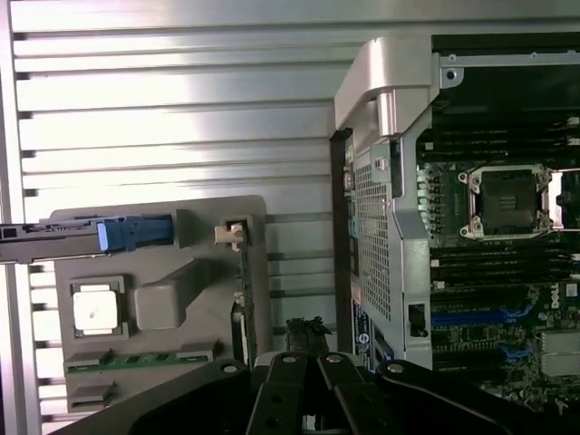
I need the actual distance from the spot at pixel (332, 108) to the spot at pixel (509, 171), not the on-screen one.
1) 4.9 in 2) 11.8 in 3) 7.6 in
3
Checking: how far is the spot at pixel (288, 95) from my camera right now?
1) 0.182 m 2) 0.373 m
2
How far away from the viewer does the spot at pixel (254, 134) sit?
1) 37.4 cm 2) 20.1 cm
1
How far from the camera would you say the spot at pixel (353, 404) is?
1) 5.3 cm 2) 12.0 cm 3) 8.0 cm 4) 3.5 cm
3
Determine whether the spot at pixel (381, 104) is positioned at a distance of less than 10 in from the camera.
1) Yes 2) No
1
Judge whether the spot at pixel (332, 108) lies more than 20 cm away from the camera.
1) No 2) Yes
2
